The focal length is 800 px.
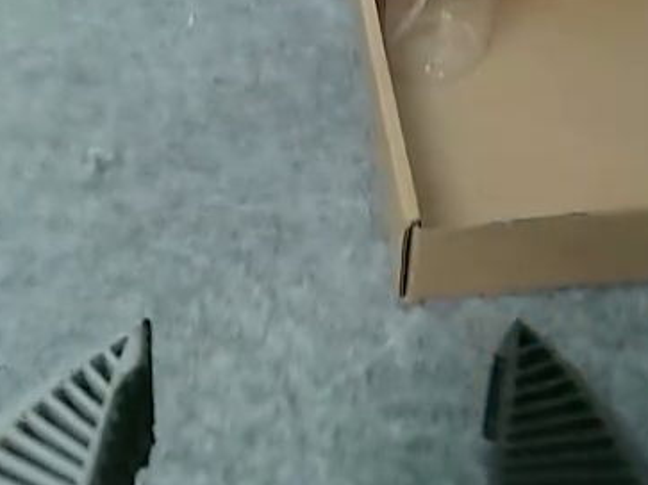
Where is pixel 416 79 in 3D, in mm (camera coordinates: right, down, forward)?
(39, -69, 345)

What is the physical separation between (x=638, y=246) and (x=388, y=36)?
0.464 feet

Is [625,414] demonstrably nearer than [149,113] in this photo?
Yes

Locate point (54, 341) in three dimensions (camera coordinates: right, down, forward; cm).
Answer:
(-9.3, 3.4, 27.2)

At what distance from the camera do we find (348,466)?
24.8 centimetres

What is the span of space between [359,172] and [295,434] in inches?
3.92

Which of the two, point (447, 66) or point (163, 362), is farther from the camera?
point (447, 66)

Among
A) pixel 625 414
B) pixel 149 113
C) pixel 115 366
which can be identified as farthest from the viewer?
pixel 149 113

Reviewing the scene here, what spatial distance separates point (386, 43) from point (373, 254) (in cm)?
11.2

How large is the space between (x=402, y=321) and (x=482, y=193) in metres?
0.074

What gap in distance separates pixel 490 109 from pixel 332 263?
10.6 centimetres

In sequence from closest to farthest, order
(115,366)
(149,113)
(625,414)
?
1. (115,366)
2. (625,414)
3. (149,113)

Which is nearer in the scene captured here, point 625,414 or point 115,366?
point 115,366

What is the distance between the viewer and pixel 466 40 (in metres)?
0.335

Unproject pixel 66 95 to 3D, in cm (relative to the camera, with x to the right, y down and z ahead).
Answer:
(-10.9, -6.2, 33.1)

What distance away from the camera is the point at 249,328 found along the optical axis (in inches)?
10.58

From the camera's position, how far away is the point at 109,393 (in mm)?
104

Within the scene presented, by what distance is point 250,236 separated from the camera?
28.4 cm

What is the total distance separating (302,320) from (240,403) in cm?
3.4

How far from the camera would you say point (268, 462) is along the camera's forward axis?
9.83 inches

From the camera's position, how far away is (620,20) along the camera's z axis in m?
0.351

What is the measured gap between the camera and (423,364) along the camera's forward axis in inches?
10.26

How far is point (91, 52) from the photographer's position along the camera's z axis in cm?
34.8
